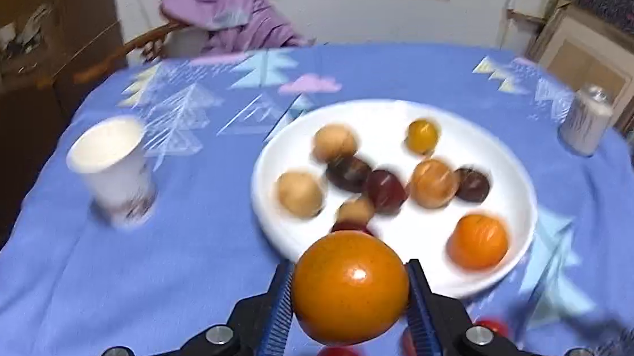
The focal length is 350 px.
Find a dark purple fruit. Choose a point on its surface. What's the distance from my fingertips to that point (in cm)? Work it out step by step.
Where the fingertips would meet: pixel (347, 274), depth ≈ 13.1 cm
Dark purple fruit: pixel (348, 172), depth ≈ 31.2 cm
Ahead = object depth - fingertip depth = 31.2 - 13.1 = 18.1 cm
Right of the fingertips ≈ 0.1 cm
Down from the fingertips ≈ -4.5 cm
Distance = sqrt(ahead^2 + right^2 + down^2) = sqrt(18.1^2 + 0.1^2 + (-4.5)^2) = 18.7 cm
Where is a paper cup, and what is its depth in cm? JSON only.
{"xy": [117, 192], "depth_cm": 24.9}
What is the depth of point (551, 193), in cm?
35.6
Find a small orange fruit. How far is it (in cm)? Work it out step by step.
Position in the image: (351, 285)
Edges: (291, 288), (408, 288)
Span in the image = 408 - 291 = 117 px
True span ≈ 3.4 cm
Distance from the camera = focal length * true span / span in the image = 350 * 3.4 / 117 = 10.2 cm
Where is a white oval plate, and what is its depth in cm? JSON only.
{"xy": [417, 234], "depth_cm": 29.5}
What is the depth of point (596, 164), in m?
0.41
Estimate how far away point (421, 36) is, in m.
1.41
